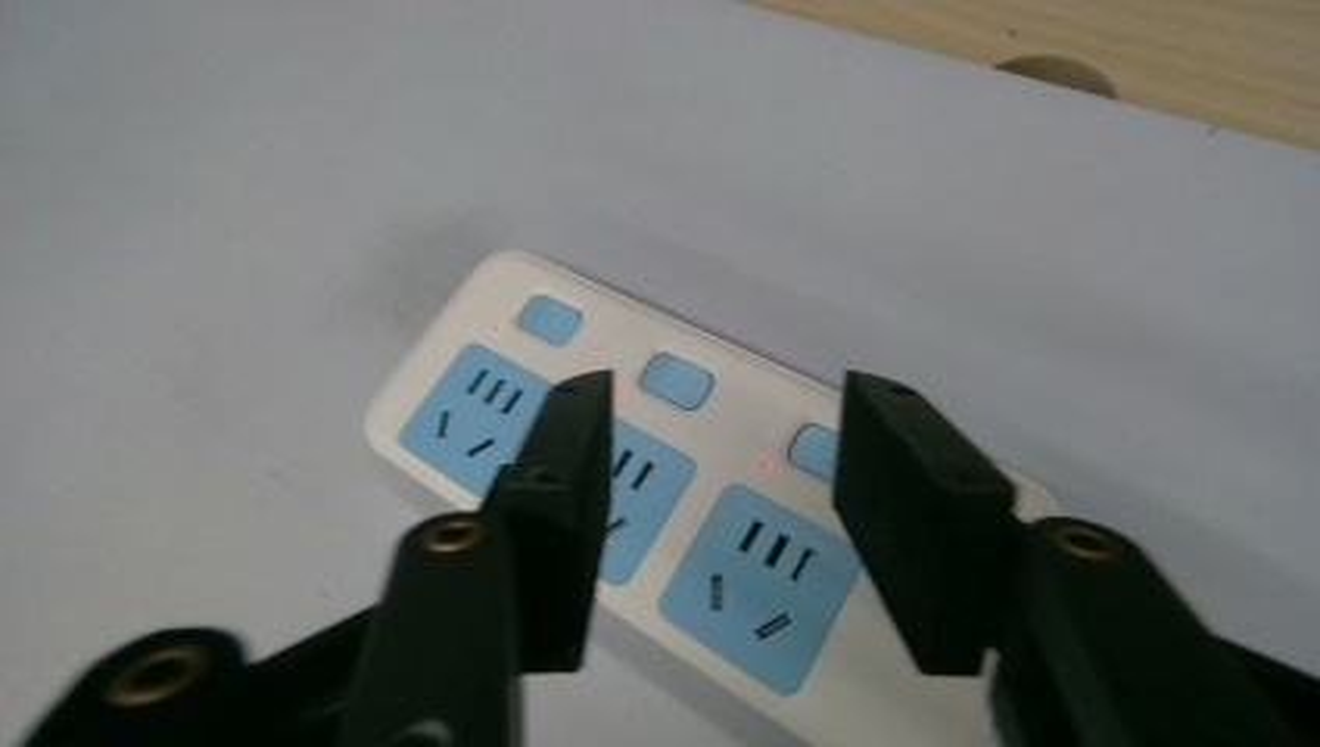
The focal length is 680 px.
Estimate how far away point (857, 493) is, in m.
0.097
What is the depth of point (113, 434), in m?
0.240
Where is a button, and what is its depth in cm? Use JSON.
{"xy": [677, 381], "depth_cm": 17.0}
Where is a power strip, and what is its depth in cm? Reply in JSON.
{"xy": [730, 568], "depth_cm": 14.7}
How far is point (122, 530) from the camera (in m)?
0.221
